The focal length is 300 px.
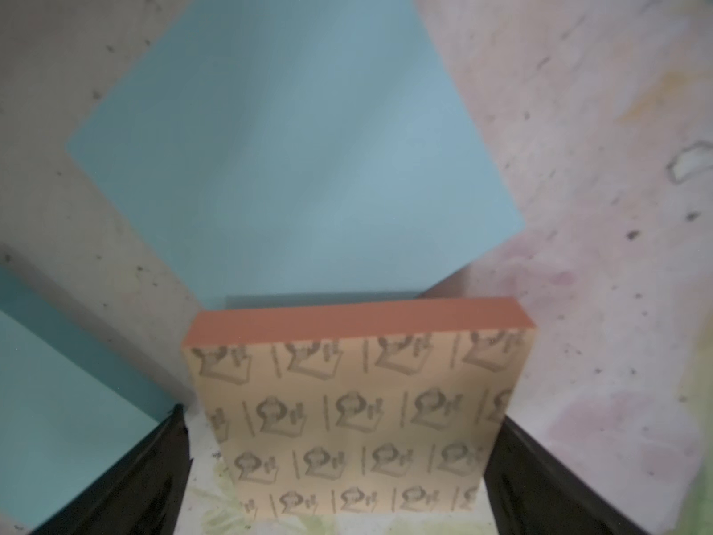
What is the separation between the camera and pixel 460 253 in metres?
0.074

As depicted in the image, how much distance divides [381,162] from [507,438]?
80 mm

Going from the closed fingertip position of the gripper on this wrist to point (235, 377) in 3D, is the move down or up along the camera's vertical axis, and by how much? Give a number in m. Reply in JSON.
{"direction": "up", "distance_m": 0.024}

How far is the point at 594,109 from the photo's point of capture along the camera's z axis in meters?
0.075

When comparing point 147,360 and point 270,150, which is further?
point 147,360

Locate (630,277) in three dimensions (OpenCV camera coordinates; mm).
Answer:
(76, 3, 90)

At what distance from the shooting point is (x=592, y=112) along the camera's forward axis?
0.245 feet

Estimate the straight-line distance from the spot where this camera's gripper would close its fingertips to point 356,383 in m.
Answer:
0.033

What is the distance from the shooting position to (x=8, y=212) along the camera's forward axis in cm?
7.8

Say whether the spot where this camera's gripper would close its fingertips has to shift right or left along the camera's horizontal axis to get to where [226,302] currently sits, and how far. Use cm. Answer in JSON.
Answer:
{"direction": "left", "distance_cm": 2.8}

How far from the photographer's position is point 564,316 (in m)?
0.093

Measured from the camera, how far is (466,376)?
0.075m

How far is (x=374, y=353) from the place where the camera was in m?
0.069

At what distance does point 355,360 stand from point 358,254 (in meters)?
0.023

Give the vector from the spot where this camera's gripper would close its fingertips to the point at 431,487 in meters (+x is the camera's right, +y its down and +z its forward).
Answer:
(0.029, 0.015, -0.001)

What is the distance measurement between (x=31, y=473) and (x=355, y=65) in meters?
0.158

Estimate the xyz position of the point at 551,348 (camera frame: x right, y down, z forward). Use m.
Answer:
(0.059, 0.023, 0.097)

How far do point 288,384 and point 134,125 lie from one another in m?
0.065

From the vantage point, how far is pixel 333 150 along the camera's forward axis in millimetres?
66

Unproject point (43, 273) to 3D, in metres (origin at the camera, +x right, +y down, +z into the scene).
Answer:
(-0.095, 0.002, 0.084)

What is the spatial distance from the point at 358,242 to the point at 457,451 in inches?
2.47

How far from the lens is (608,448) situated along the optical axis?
111 millimetres
